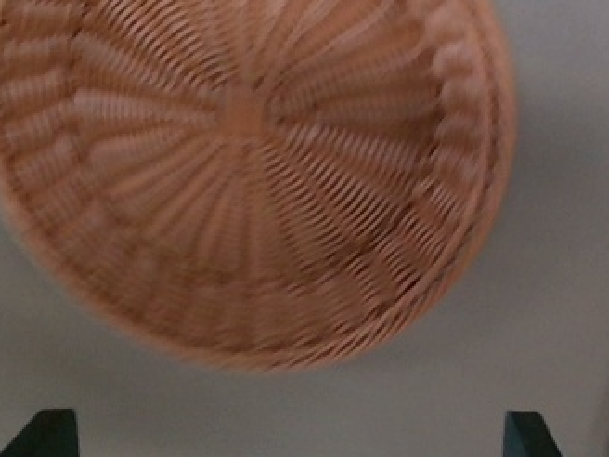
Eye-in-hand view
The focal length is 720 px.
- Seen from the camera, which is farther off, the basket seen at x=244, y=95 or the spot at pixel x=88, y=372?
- The spot at pixel x=88, y=372
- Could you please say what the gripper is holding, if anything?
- The gripper isn't holding anything; its fingers are apart with nothing between them.
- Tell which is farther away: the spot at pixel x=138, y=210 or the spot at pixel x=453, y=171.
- The spot at pixel x=138, y=210
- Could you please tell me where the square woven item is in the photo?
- The woven item is actually round, and it's in the upper left part of the photo.
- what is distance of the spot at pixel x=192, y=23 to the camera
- 16.1 inches
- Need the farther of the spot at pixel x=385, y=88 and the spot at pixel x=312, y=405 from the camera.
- The spot at pixel x=312, y=405
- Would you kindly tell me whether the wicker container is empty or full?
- It is empty.
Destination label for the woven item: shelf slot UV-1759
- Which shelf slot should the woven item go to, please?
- Shelf slot UV-1759
